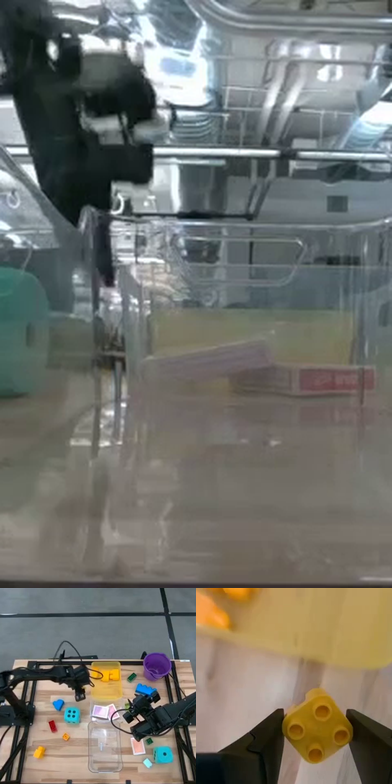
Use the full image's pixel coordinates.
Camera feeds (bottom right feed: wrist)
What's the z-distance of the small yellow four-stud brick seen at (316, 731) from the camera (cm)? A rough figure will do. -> 9 centimetres
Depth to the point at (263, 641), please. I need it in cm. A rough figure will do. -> 20 centimetres
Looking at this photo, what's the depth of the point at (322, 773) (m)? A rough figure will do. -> 0.19 metres
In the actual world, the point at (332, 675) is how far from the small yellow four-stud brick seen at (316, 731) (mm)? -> 116 millimetres
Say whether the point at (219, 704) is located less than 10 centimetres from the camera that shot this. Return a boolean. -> false
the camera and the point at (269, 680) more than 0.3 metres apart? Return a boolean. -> false
